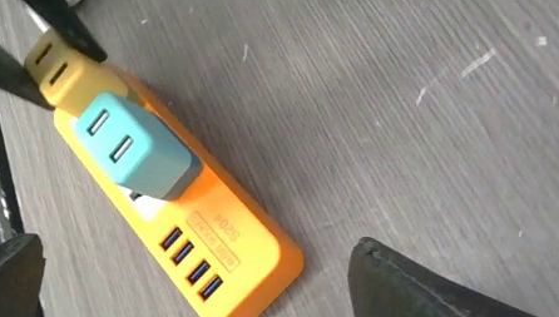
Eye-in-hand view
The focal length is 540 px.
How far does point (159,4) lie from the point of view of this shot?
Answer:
Roughly 12.9 inches.
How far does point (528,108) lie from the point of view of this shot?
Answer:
Roughly 9.4 inches.
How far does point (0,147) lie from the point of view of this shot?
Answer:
Roughly 13.9 inches.
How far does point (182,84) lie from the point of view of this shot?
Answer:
Roughly 12.0 inches.
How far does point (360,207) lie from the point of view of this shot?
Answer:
Roughly 9.9 inches.
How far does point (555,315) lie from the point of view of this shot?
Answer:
Roughly 8.5 inches.
